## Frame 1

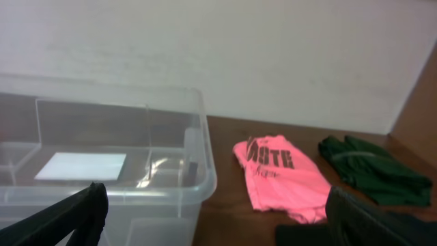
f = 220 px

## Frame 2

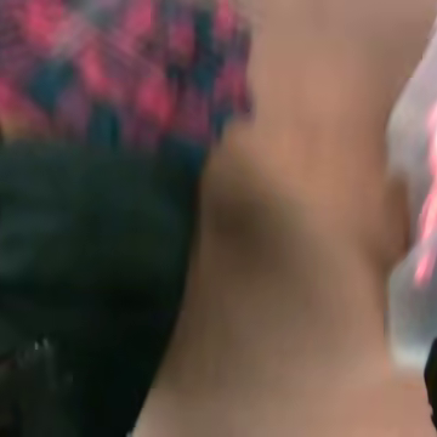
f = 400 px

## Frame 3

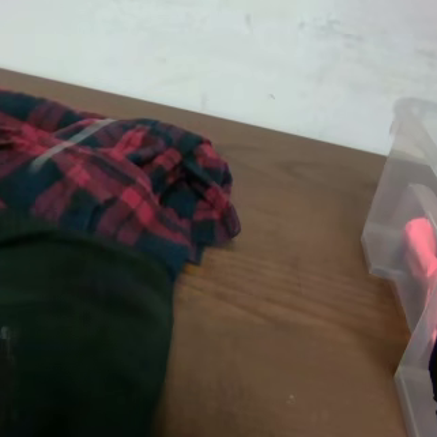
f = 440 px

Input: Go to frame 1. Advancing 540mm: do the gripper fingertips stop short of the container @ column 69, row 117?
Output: no
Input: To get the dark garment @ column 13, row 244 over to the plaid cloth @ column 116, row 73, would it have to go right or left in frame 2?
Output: right
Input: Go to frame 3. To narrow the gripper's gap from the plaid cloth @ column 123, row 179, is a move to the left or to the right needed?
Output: left
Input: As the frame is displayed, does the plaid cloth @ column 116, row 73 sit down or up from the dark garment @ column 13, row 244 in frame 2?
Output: up
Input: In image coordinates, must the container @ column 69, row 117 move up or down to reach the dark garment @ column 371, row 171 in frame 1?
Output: down
